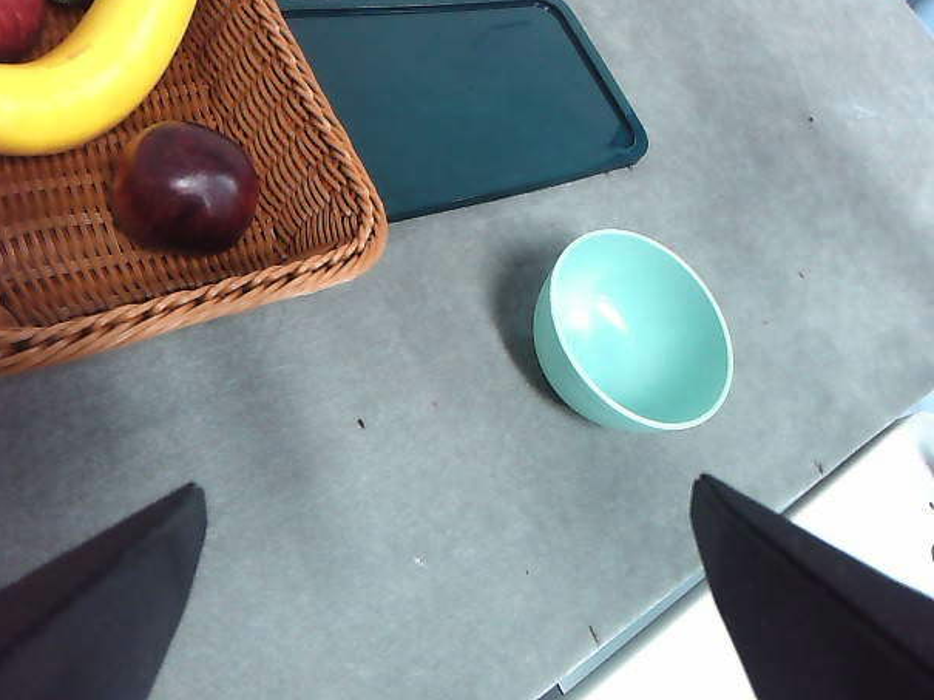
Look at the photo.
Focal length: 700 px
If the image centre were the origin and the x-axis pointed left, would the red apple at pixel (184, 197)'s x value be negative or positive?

positive

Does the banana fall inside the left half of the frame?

yes

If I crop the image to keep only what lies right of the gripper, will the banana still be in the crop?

no

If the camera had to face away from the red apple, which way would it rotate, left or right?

right

